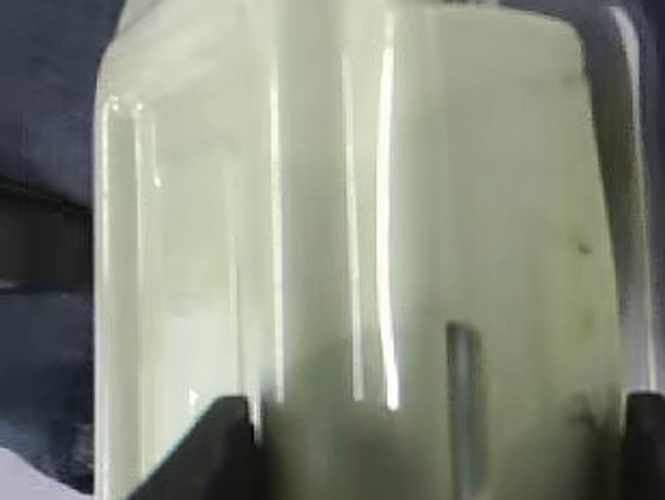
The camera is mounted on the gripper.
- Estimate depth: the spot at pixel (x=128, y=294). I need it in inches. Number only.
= 6.5
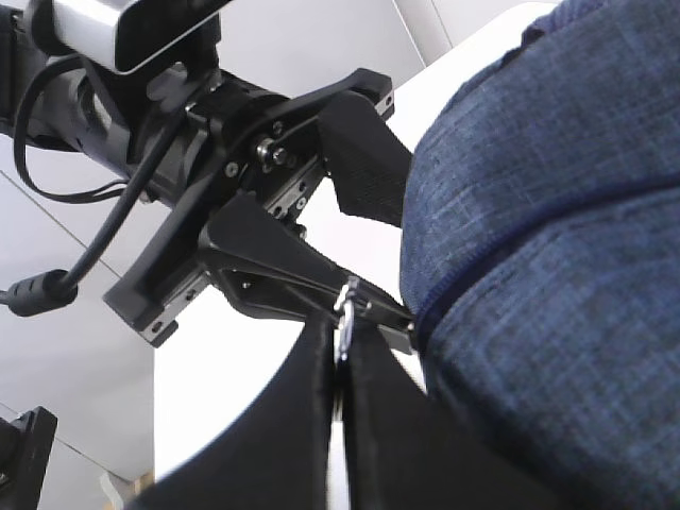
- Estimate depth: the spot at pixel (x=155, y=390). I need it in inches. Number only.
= 19.1
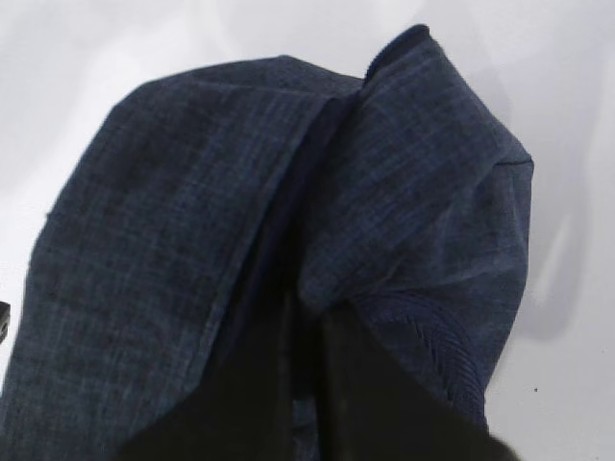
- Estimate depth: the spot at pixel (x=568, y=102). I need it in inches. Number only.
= 10.4
